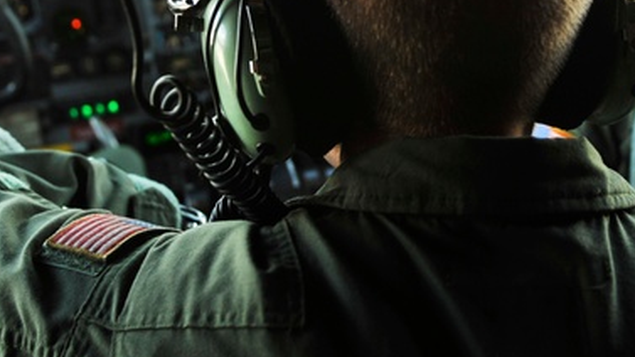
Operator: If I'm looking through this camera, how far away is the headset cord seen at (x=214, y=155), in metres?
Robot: About 0.695 m from the camera.
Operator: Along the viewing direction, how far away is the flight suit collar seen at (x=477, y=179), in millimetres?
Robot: The flight suit collar seen at (x=477, y=179) sits about 502 mm away.
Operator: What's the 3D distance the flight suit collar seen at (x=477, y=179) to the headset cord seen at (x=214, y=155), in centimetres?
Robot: About 23.5 cm.
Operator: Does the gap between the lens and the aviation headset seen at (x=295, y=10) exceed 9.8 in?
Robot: yes
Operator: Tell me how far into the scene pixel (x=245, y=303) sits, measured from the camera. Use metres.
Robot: Maybe 0.490 m.
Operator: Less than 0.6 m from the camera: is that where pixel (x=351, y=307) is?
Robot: yes
